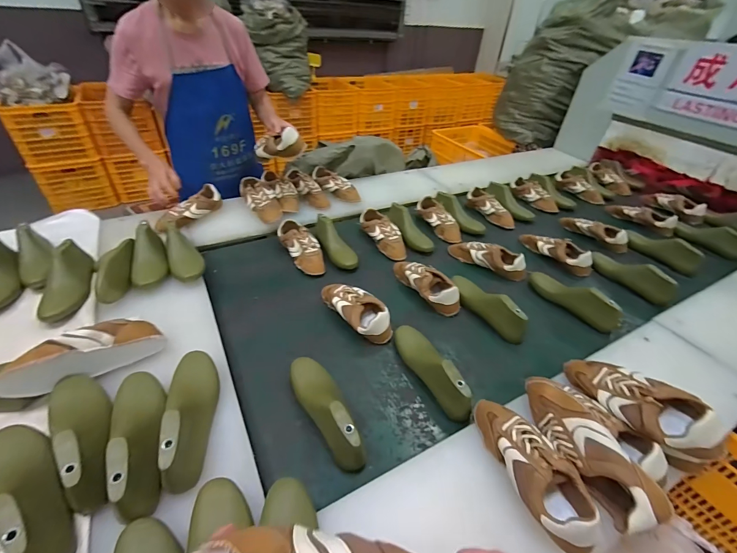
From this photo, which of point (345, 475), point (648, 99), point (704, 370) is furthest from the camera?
point (648, 99)

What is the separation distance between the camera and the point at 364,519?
0.54 meters

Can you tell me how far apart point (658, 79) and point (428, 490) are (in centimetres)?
194.3

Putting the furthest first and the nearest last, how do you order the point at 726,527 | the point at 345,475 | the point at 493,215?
1. the point at 493,215
2. the point at 726,527
3. the point at 345,475

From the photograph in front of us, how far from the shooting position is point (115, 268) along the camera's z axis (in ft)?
2.78

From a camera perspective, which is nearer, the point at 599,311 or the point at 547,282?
the point at 599,311

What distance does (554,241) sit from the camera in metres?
1.14

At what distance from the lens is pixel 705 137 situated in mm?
1472

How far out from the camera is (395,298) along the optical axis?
1007mm

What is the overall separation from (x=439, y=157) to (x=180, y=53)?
5.074 feet

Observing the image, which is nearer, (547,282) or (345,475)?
(345,475)

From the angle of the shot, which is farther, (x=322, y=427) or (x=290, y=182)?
(x=290, y=182)

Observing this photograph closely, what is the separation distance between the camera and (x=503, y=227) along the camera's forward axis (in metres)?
1.34

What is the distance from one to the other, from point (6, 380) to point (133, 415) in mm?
202

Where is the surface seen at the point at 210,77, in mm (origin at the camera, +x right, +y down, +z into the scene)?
(-522, -656, 1137)

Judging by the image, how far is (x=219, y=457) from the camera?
577 mm

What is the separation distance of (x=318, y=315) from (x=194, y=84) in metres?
0.88

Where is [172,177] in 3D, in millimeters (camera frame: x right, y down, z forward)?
(-641, -325, 1126)

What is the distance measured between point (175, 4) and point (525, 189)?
1.42 meters

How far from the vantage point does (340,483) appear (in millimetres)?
595

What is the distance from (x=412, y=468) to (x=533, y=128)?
7.090ft

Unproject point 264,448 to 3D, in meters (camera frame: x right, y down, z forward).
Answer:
(-0.188, 0.312, 0.622)

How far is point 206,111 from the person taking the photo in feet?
3.93
